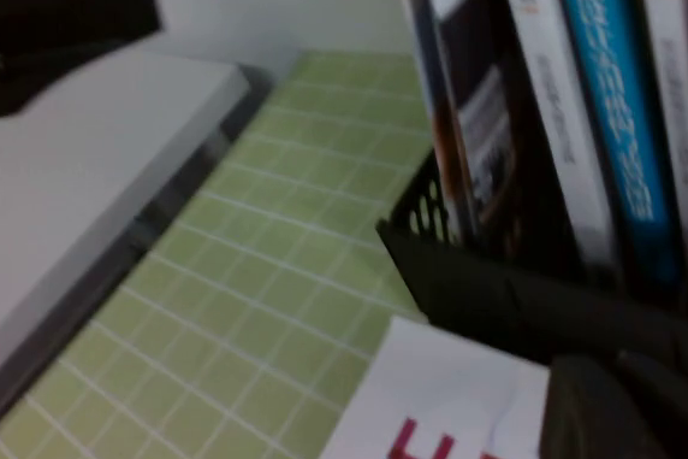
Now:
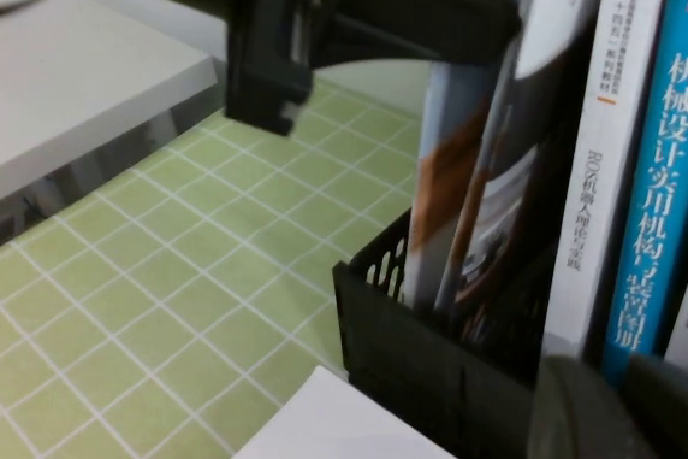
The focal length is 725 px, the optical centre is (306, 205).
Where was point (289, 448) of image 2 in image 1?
[383, 394]
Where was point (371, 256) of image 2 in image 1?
[407, 206]
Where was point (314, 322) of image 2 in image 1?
[387, 279]
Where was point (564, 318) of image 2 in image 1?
[583, 209]
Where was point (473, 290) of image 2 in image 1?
[496, 208]
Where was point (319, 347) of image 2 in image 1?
[396, 300]
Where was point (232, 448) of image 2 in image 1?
[341, 407]
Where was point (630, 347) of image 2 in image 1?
[647, 216]
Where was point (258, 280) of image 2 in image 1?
[330, 256]
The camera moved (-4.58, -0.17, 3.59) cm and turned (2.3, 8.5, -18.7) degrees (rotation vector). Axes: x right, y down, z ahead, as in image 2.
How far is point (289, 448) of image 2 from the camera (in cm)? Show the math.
Same point in image 1: (383, 394)
Lens distortion: small
With the camera's turn undone = (383, 394) rotated by (-2.3, -8.5, 18.7) degrees = (207, 423)
Parallax in x = 207 - 289 = -82 px
Pixels from centre = 207 - 306 = -99 px
Depth = (focal length * move right - pixels from centre * move ahead) / parallax = (725 * (-4.58) - (-99) * 3.59) / (-82) = (-3320.5 - (-355.41)) / (-82) = -2965.09 / (-82) = 36.2 cm
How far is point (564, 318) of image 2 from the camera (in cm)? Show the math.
Same point in image 1: (583, 209)
Lens distortion: small
With the camera's turn undone = (583, 209) rotated by (-2.3, -8.5, 18.7) degrees = (448, 305)
Parallax in x = 448 - 564 = -116 px
Pixels from centre = 448 - 306 = 142 px
Depth = (focal length * move right - pixels from centre * move ahead) / parallax = (725 * (-4.58) - 142 * 3.59) / (-116) = (-3320.5 - 509.78) / (-116) = -3830.28 / (-116) = 33.0 cm
